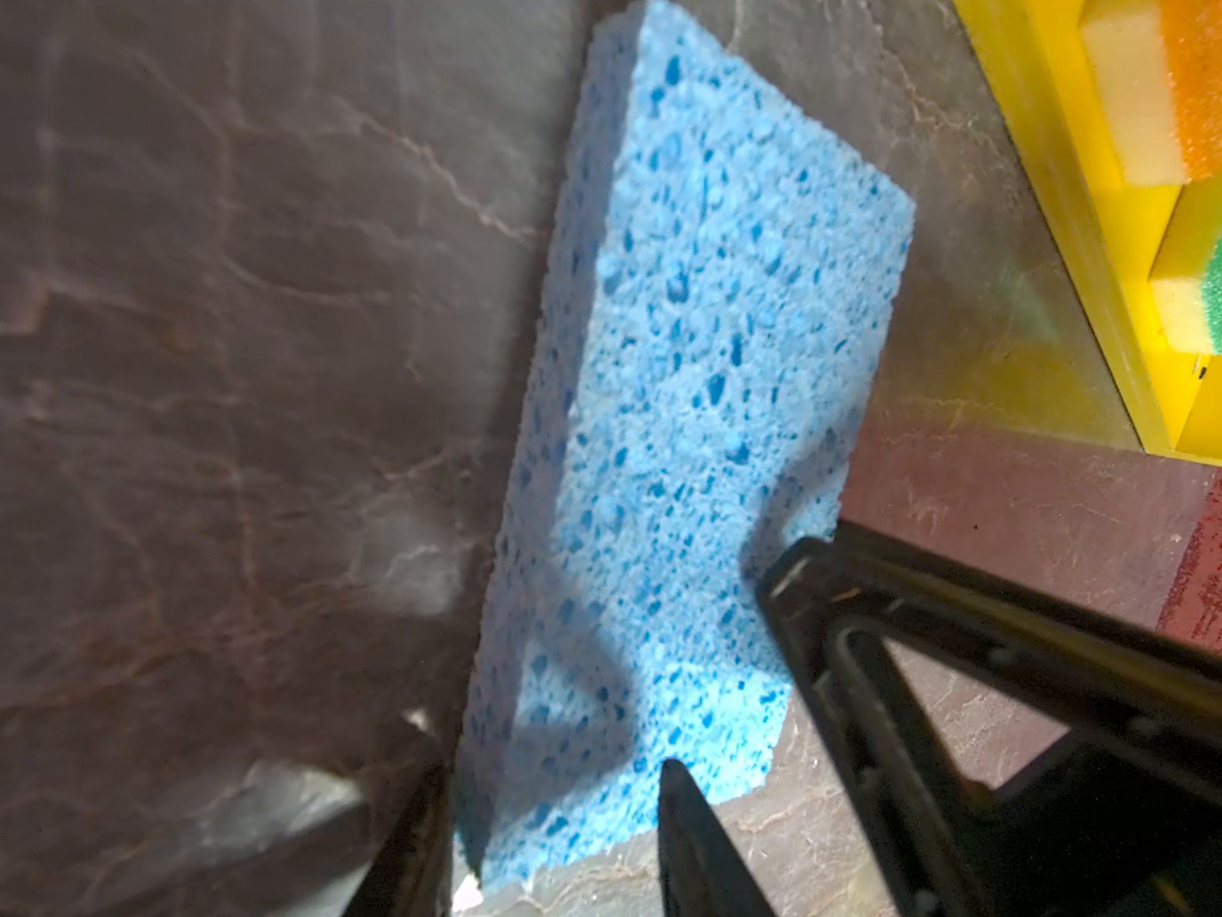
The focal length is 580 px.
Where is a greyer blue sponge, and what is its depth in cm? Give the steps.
Location: (730, 242)
Edges: (621, 839), (760, 76)
Size in pixels = √((760 − 621)² + (839 − 76)²) = 776 px
Real size ≈ 11.7 cm
Distance from the camera = focal length × real size / size in pixels = 580 × 11.7 / 776 = 8.7 cm
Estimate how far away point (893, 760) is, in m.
0.091
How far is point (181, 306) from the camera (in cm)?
6.2
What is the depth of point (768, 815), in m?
0.167
